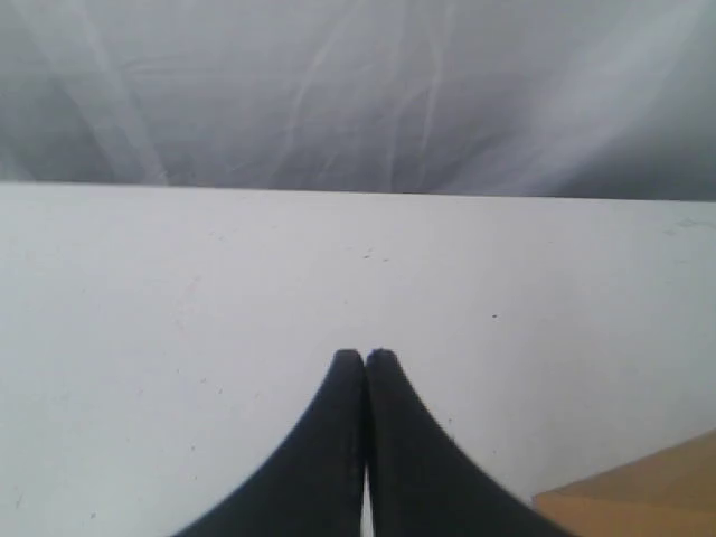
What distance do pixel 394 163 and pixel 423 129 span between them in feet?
0.221

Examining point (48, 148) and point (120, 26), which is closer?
point (120, 26)

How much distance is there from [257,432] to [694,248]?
1.598 feet

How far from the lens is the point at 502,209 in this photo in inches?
23.47

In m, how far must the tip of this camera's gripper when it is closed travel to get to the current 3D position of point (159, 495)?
0.377

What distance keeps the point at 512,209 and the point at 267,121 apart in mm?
288

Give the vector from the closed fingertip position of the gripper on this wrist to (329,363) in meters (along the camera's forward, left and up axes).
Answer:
(0.372, 0.026, -0.075)

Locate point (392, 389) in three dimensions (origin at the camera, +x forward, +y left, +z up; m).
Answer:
(0.096, -0.006, -0.025)

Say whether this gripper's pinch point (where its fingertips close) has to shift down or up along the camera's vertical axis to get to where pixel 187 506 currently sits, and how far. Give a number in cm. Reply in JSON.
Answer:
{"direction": "down", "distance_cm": 16.8}

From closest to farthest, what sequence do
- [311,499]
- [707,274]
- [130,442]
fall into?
[311,499] < [130,442] < [707,274]

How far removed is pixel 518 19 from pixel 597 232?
0.237 metres

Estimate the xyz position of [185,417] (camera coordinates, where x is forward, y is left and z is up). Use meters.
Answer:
(0.455, 0.141, -0.143)

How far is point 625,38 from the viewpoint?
53.0 cm

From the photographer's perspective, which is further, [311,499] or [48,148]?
[48,148]

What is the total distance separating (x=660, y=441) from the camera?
482 millimetres

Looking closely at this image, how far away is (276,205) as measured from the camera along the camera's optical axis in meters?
0.568

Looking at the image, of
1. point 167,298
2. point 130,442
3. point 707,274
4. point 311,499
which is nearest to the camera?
point 311,499

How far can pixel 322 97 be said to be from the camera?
1.936ft

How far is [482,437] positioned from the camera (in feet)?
1.565

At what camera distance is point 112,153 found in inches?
26.07

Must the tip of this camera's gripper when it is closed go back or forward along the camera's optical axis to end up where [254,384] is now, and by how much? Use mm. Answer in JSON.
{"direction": "forward", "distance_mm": 356}

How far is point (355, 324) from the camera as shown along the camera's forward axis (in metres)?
0.512

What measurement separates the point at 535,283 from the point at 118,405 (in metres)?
0.399

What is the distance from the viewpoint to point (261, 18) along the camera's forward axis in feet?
1.663

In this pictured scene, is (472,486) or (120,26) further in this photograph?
(120,26)

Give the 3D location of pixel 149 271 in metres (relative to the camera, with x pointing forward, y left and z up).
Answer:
(0.515, 0.193, -0.026)

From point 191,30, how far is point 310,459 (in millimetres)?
518
